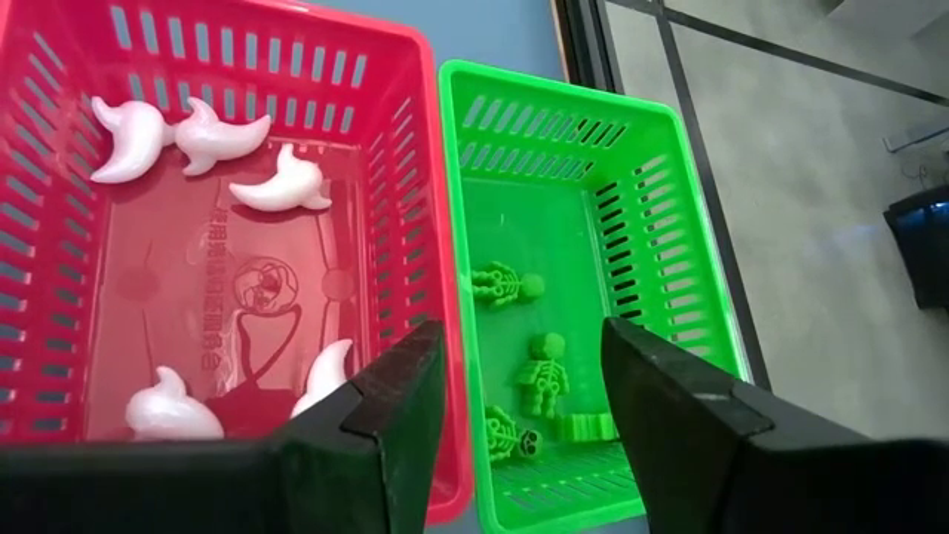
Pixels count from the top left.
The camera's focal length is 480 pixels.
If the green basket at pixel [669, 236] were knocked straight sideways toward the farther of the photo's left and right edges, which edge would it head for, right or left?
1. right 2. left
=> 2.
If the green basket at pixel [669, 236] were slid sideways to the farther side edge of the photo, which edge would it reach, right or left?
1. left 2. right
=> 1.
